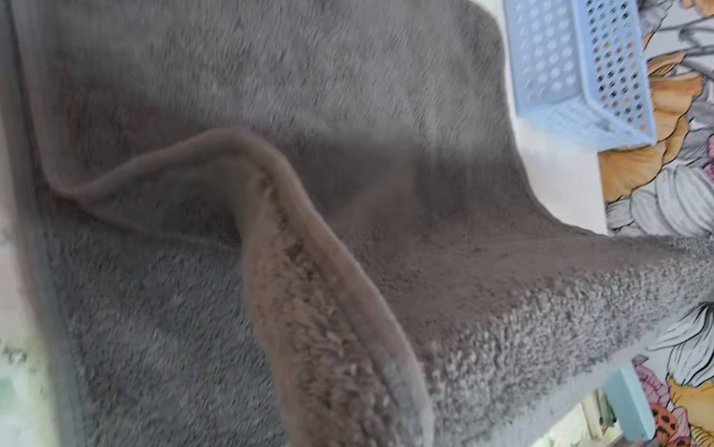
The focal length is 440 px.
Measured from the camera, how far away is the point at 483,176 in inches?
16.98

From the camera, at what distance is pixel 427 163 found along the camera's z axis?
0.373m

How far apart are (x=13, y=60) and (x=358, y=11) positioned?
0.227m

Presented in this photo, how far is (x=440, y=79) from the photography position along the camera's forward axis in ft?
1.350

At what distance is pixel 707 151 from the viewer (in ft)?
2.068

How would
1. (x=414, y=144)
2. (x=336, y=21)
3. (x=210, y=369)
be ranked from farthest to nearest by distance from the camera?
1. (x=414, y=144)
2. (x=336, y=21)
3. (x=210, y=369)

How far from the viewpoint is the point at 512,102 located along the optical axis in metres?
0.507

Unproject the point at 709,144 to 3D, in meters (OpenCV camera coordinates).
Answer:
(0.539, -0.113, 0.631)

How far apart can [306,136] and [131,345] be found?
0.502ft

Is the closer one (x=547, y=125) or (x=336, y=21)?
(x=336, y=21)

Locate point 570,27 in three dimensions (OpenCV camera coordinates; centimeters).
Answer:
(22.6, -19.3, 45.7)

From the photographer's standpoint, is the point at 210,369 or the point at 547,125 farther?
the point at 547,125

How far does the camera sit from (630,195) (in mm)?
710

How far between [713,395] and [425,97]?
624mm

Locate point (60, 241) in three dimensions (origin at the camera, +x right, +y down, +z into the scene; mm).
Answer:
(-130, 9, 207)

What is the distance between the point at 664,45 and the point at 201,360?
31.93 inches

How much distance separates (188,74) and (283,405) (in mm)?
218

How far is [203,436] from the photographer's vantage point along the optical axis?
0.228m

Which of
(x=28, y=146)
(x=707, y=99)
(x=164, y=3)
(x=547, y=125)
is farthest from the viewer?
(x=707, y=99)

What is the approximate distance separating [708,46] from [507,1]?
37.6 centimetres

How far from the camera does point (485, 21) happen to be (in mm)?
483

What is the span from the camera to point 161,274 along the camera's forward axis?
22.9 cm

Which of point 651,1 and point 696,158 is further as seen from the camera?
point 651,1
